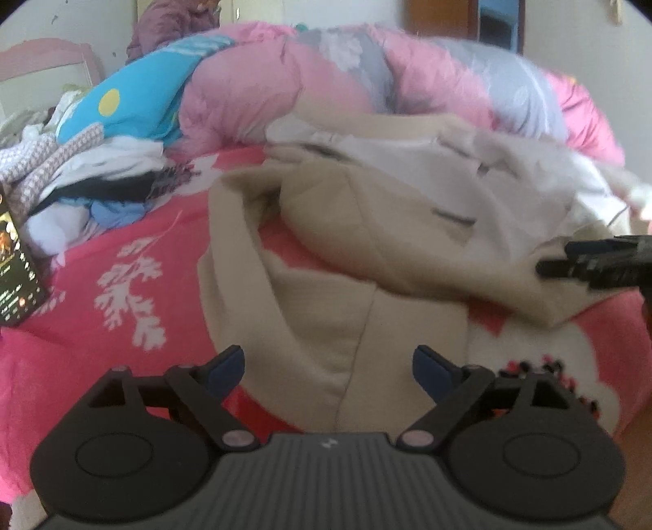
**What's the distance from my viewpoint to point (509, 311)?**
about 21.7 cm

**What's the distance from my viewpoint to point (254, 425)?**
about 15.8 cm

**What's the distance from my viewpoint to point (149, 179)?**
about 37.0 cm

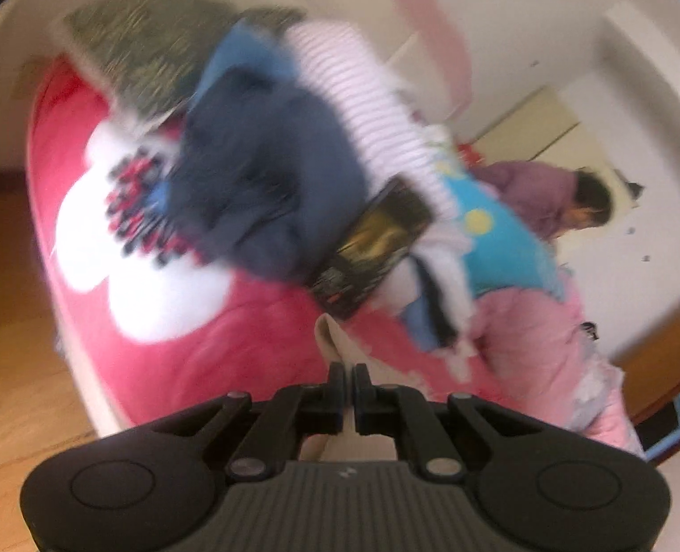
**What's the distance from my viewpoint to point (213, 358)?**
about 21.6 cm

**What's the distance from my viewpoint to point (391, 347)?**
about 40.2 cm

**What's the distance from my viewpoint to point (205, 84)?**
about 27.1 cm

